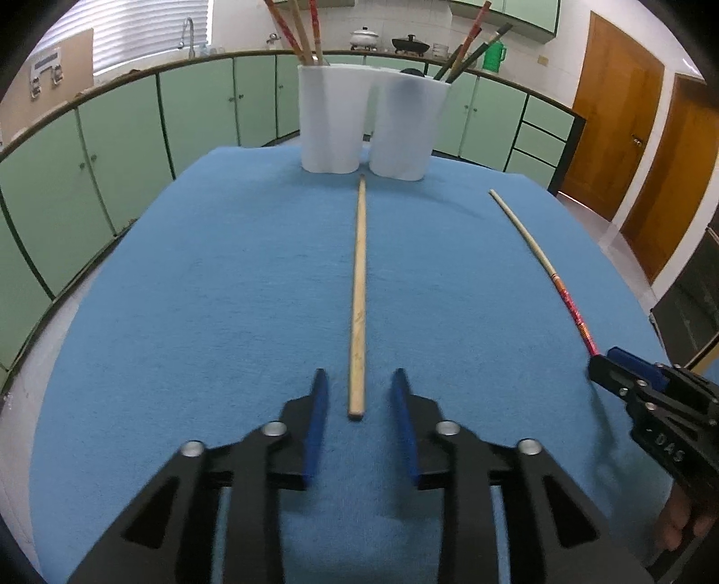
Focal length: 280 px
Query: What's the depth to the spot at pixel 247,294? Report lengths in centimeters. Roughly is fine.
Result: 16 centimeters
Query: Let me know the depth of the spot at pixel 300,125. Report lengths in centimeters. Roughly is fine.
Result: 24 centimeters
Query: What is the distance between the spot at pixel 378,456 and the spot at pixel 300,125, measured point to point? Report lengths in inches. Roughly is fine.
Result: 12 inches
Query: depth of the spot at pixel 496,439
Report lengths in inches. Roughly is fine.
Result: 4 inches
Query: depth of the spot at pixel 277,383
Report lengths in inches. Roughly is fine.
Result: 5 inches
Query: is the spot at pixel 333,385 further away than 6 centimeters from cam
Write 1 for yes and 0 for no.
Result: 1
